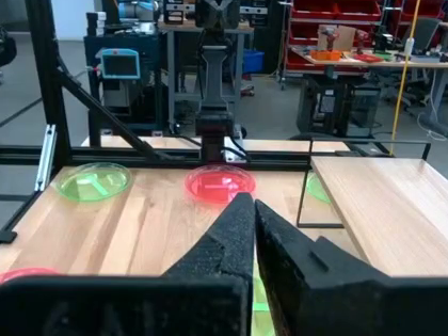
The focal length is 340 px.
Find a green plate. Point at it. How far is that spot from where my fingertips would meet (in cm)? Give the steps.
Where the fingertips would meet: pixel (247, 202), depth ≈ 10.9 cm
Green plate: pixel (93, 181), depth ≈ 74.0 cm
Ahead = object depth - fingertip depth = 74.0 - 10.9 = 63.1 cm
Right of the fingertips ≈ -27.4 cm
Down from the fingertips ≈ 6.2 cm
Distance = √(ahead² + right² + down²) = √(63.1² + (-27.4)² + 6.2²) = 69.1 cm
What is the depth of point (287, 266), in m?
0.068
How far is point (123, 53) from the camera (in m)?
2.487
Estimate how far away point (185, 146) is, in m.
0.906
